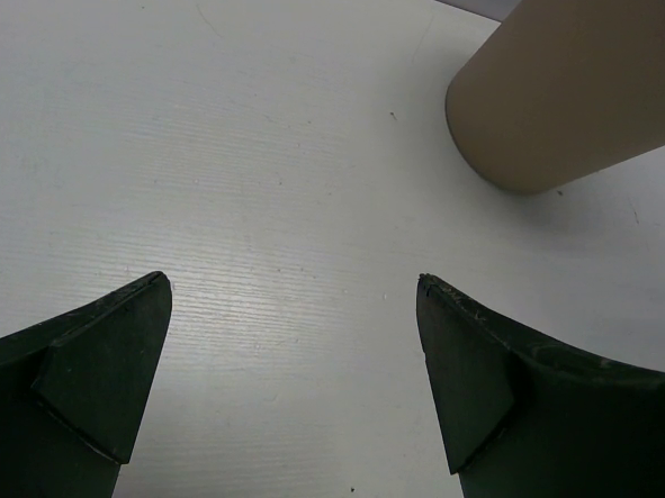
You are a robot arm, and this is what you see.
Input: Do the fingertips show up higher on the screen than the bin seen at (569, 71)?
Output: No.
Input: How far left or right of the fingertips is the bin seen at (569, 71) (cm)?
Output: Around 19.3 cm right.
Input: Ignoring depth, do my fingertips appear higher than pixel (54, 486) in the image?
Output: Yes.
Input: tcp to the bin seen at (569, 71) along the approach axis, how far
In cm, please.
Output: Around 21.0 cm forward.
